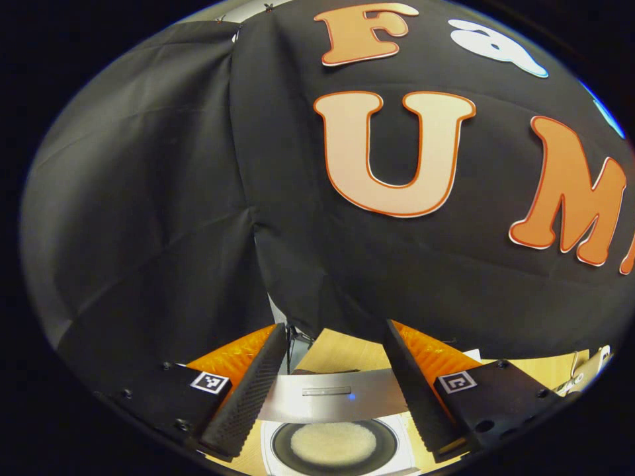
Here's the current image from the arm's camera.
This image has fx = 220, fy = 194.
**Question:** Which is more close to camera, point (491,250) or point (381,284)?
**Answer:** point (491,250)

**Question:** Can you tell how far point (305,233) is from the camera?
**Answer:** 0.633 m

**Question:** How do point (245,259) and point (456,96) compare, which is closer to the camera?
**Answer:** point (456,96)

